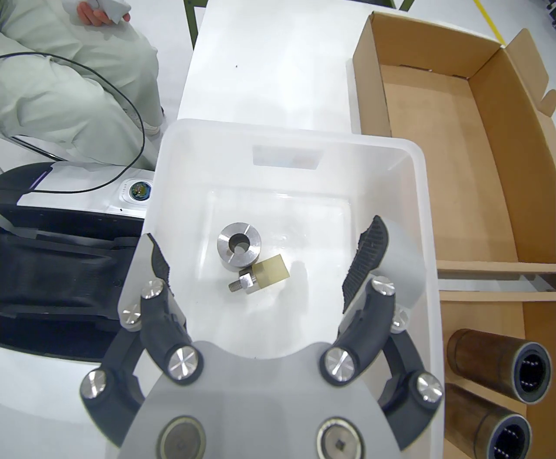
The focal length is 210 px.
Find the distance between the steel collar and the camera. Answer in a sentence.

The range from the camera to the steel collar is 18.8 centimeters.

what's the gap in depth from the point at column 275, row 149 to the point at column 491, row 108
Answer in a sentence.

The front-to-back separation from the point at column 275, row 149 back to the point at column 491, row 108 is 10.9 centimeters.

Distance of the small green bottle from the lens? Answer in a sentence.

I can't see the small green bottle here.

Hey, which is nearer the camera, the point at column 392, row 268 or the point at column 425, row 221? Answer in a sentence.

Of the point at column 392, row 268 and the point at column 425, row 221, the lower depth value goes to the point at column 392, row 268.

